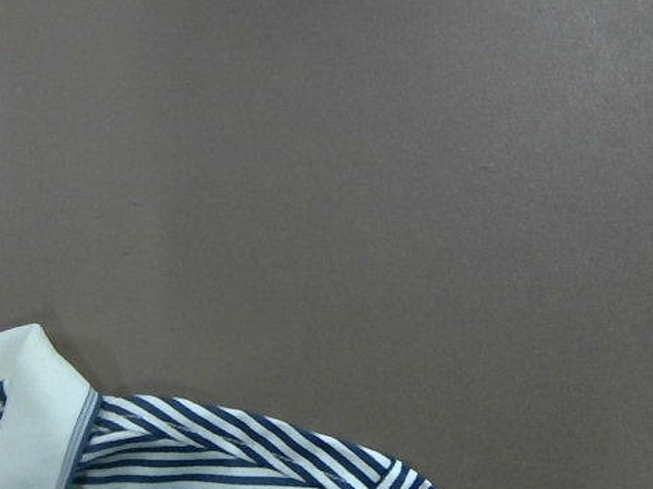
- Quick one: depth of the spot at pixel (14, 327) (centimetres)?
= 28.0
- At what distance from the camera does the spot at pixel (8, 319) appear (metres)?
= 0.282
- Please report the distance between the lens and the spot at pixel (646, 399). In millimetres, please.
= 212
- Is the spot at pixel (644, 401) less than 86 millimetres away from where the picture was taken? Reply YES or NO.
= NO
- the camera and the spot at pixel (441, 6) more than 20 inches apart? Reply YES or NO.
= NO
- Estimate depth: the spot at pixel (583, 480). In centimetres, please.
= 21.3
